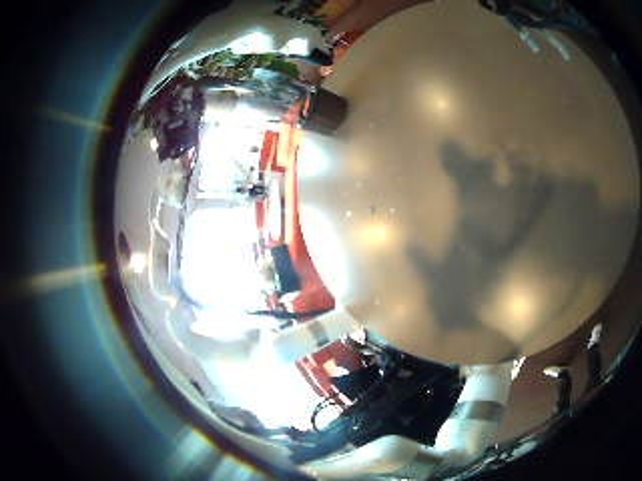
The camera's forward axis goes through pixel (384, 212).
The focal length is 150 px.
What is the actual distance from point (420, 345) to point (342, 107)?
0.548 metres

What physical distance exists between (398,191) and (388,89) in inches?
8.26

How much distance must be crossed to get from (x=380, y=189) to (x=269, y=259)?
1.286 m

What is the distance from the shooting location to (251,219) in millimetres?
3689

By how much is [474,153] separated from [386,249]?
0.665 feet

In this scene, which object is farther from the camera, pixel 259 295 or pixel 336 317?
pixel 259 295

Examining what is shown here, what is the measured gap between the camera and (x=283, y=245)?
0.994m

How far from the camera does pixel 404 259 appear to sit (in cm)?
23.7

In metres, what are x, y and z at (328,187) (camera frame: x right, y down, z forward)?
(-0.151, -0.064, 0.377)

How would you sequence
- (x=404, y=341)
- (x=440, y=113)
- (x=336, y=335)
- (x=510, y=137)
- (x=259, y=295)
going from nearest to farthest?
(x=510, y=137), (x=440, y=113), (x=404, y=341), (x=336, y=335), (x=259, y=295)

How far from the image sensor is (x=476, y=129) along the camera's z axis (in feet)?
0.523

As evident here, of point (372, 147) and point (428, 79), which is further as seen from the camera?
point (372, 147)

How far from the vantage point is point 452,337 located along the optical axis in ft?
0.588

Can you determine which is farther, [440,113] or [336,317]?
[336,317]

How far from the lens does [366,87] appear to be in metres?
0.284

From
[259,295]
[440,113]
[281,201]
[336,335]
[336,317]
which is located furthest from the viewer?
[259,295]

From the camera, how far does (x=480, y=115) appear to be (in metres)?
0.153

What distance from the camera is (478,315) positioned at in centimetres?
15.9

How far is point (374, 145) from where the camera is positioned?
0.271 metres

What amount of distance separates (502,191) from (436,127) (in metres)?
0.126

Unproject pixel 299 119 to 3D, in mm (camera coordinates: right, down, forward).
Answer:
(-218, -236, 312)

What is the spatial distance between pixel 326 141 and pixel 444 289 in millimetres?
447

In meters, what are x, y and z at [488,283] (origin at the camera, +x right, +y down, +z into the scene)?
(0.131, 0.091, 0.156)
